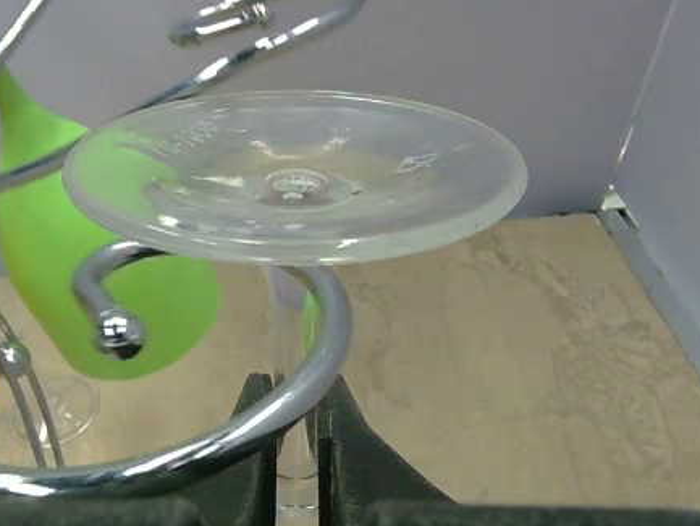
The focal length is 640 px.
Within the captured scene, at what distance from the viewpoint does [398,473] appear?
0.279 feet

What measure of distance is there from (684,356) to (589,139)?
24.0 cm

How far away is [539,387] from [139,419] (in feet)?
0.993

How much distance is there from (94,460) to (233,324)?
157mm

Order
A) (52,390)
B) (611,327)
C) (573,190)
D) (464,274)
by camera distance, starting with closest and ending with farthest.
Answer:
(52,390), (611,327), (464,274), (573,190)

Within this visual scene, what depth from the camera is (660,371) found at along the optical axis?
49.8 centimetres

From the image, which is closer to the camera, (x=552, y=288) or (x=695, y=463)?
(x=695, y=463)

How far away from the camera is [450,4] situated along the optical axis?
1.772ft

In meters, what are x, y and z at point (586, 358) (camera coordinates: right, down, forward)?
(0.185, 0.076, 0.507)

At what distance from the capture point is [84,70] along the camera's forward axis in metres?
0.528

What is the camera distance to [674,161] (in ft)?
1.919

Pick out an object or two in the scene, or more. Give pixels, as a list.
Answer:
- upturned wine glass (298, 177)
- wine glass rack (125, 463)

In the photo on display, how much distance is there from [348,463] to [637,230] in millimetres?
620

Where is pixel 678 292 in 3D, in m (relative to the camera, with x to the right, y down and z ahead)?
(0.286, 0.026, 0.573)

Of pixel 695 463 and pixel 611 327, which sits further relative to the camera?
pixel 611 327

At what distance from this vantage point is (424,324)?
1.749 ft

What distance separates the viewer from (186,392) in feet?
1.571

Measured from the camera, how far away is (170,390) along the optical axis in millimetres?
479
